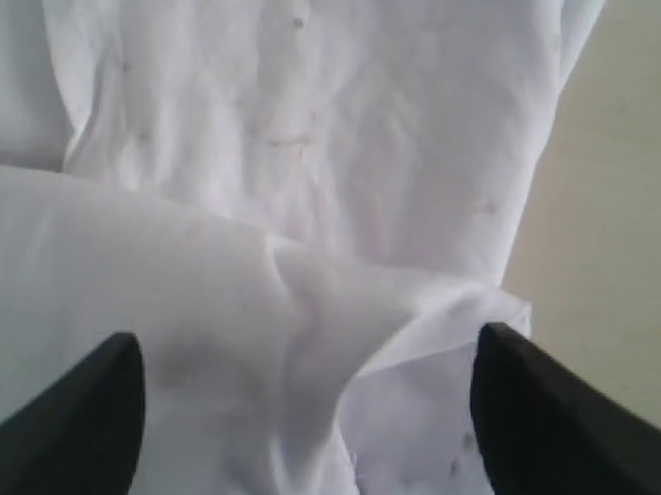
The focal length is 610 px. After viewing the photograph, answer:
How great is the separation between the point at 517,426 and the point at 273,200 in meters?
0.10

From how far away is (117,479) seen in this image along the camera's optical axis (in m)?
0.10

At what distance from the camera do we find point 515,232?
0.592ft

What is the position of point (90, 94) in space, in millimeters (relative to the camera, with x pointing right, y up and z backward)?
(-71, 45, -175)

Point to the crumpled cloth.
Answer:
[323, 307]

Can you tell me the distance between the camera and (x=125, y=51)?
17.3 centimetres

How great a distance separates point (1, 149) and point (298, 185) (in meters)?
0.09

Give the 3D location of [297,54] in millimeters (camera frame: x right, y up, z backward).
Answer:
(-10, 57, -176)

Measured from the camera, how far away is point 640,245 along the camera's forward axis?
7.10 inches

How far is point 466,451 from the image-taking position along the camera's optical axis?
0.569ft

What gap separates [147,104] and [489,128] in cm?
9.8

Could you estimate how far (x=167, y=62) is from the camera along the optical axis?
173mm

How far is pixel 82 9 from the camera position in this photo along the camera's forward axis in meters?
0.17

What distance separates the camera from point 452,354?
171mm

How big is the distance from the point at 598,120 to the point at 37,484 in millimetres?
167
